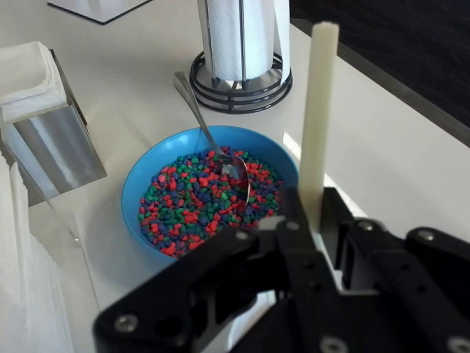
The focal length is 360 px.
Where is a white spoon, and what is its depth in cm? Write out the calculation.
Position in the image: (319, 98)
Edge pixels: (303, 125), (328, 127)
Span in pixels = √((328 − 303)² + (127 − 125)²) = 25 px
True span ≈ 1.1 cm
Distance from the camera = focal length × true span ÷ span in pixels = 360 × 1.1 ÷ 25 = 15.8 cm
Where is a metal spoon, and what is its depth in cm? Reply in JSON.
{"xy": [194, 105], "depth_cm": 41.6}
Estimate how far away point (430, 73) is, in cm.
192.1
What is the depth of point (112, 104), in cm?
55.8
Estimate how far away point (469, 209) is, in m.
0.40
